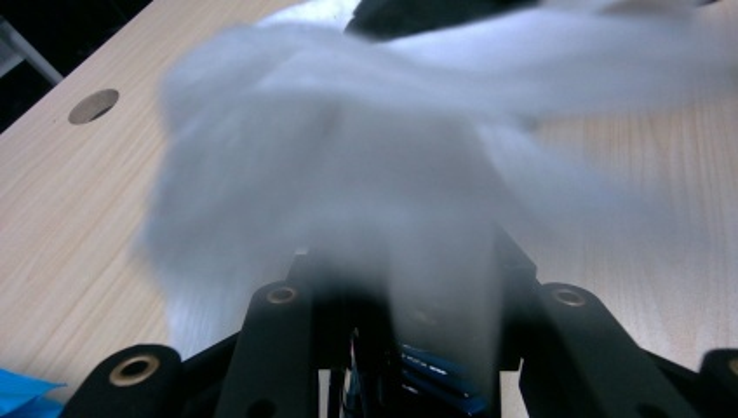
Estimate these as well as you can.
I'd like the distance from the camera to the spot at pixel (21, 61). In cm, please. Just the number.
153.9
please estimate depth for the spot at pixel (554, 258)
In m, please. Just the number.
0.177
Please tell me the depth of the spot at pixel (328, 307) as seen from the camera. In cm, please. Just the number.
7.3
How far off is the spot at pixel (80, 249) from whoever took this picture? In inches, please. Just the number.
9.7
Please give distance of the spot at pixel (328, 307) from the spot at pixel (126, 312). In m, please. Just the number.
0.191
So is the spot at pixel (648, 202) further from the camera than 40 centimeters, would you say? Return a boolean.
false
